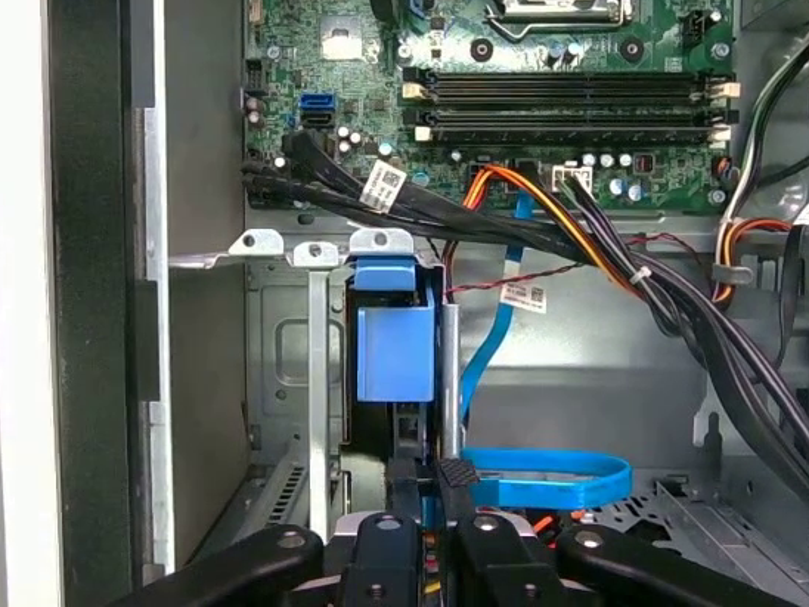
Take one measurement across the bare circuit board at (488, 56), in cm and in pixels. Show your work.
Physical span ≈ 24.3 cm
Edges: (247, 56), (731, 56)
Span in pixels = 731 - 247 = 484 px
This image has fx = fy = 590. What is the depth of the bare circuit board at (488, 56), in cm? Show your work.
Distance from the camera = focal length · physical span / span in pixels = 590 · 24.3 / 484 = 29.6 cm
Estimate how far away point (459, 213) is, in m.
0.234
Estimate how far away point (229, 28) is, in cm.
27.2
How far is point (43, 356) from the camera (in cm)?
33.2
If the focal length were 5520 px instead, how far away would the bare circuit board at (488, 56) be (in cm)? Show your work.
Distance from the camera = focal length · physical span / span in pixels = 5520 · 24.3 / 484 = 277.1 cm
